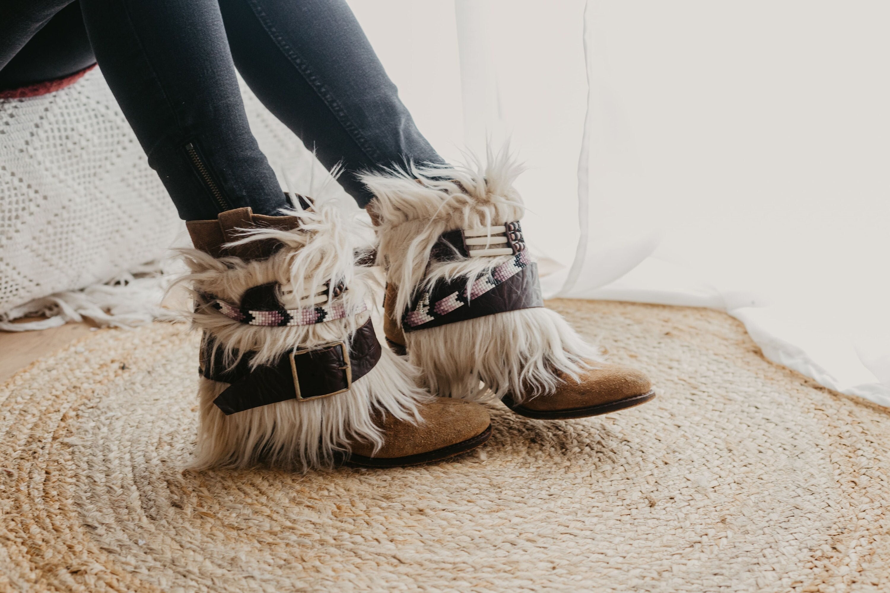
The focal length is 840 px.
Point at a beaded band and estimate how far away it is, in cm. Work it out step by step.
Position in the image: (284, 315)
Edge pixels: (211, 306), (366, 309)
Size in the image = √((366 − 211)² + (309 − 306)²) = 155 px
True size ≈ 13.2 cm
Depth = focal length × true size / size in the image = 840 × 13.2 / 155 = 71.5 cm
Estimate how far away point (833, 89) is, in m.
0.981
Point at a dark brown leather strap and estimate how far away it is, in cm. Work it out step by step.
Position in the image: (291, 372)
Edge pixels: (204, 376), (380, 355)
Size in the image = √((380 − 204)² + (376 − 355)²) = 177 px
True size ≈ 15.3 cm
Depth = focal length × true size / size in the image = 840 × 15.3 / 177 = 72.6 cm
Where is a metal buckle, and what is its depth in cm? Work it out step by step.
Position in the image: (343, 368)
Edge pixels: (294, 380), (348, 360)
Size in the image = √((348 − 294)² + (380 − 360)²) = 58 px
True size ≈ 5.0 cm
Depth = focal length × true size / size in the image = 840 × 5.0 / 58 = 72.4 cm
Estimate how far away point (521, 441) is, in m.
0.806
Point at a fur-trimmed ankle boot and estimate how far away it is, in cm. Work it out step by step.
Position in the image: (303, 353)
Edge pixels: (189, 222), (400, 465)
Size in the image = √((400 − 189)² + (465 − 222)²) = 322 px
True size ≈ 27.9 cm
Depth = focal length × true size / size in the image = 840 × 27.9 / 322 = 72.8 cm
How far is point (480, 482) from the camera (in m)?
0.736
